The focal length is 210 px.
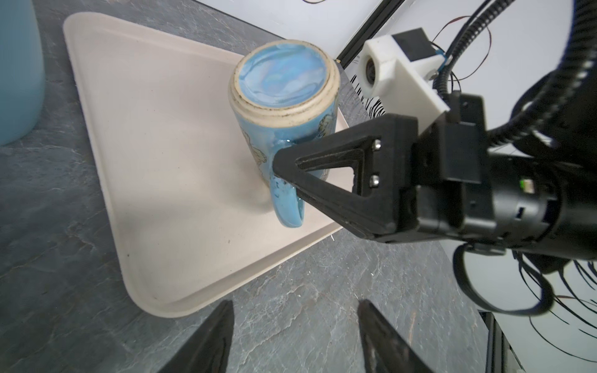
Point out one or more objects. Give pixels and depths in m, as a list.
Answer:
- beige tray (161,161): 0.187 m
- mug (284,80): 0.145 m

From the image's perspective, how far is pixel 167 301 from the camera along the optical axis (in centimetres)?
14.9

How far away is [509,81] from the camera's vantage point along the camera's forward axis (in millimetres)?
415

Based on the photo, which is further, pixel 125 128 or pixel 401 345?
pixel 125 128

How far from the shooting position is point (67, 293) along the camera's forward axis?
0.12 m

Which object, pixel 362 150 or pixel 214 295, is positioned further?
pixel 214 295

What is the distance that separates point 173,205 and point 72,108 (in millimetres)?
104

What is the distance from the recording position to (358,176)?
0.491ft

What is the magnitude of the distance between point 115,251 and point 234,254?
0.280 feet

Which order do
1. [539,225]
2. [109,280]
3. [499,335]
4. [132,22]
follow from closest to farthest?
[539,225], [109,280], [132,22], [499,335]

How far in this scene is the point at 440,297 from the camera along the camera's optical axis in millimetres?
386

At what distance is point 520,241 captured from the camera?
0.385 ft

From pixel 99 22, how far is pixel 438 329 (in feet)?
1.88

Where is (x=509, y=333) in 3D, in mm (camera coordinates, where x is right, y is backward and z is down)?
(485, -475, 306)

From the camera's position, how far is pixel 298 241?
240 mm

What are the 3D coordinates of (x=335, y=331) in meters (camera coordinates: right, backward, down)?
(0.042, -0.224, 0.142)

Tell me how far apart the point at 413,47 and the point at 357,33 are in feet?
1.75

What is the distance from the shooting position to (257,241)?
21.1 centimetres
